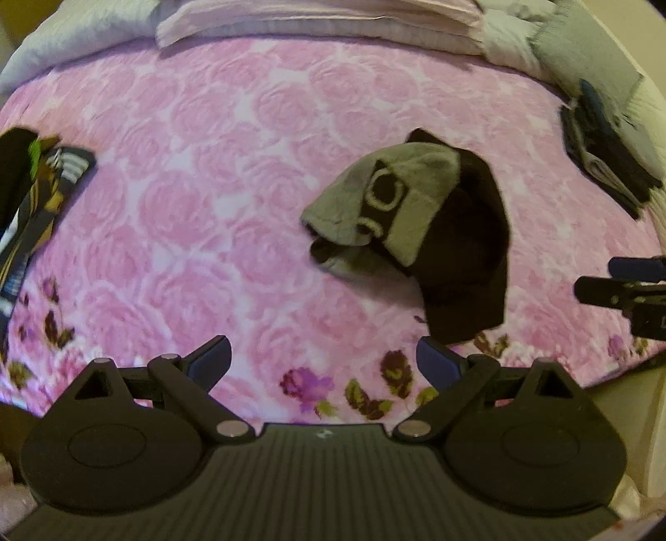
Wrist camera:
- Please report the distance between the lens and the surface at <112, 157>. In mm, please. No need to be exact.
- 433 mm
- Give me the depth of the surface at <567, 110>. In mm, please. No need to be exact.
- 603 mm
- How much deeper does the surface at <469, 19> sit in the image than the surface at <331, 318>, in mm? No need to be exact.
- 93 mm
- I'd like the distance from the camera to the surface at <277, 418>. In mm, please. No need to be exact.
- 336 mm
- The surface at <266, 240>: more than 630 mm from the lens or not?
- nope
- Tell me how far into the scene the surface at <75, 356> sits, measured from the camera. In mm, please. No need to be exact.
- 314 mm
